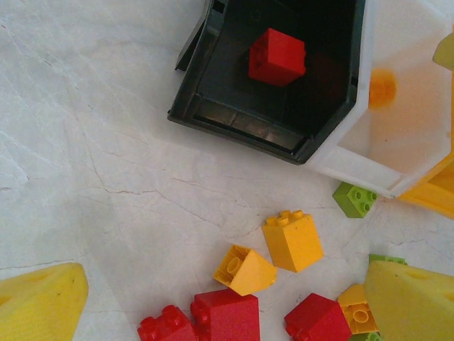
Sorting detections by x descending, would the green brick near <355, 200> come before or after an object sitting exactly at the image centre?
A: after B: before
Answer: B
Suppose the green brick near <355, 200> gets flicked horizontally so it crosses the whole picture before leaving. Does it go left or right?
A: left B: right
Answer: A
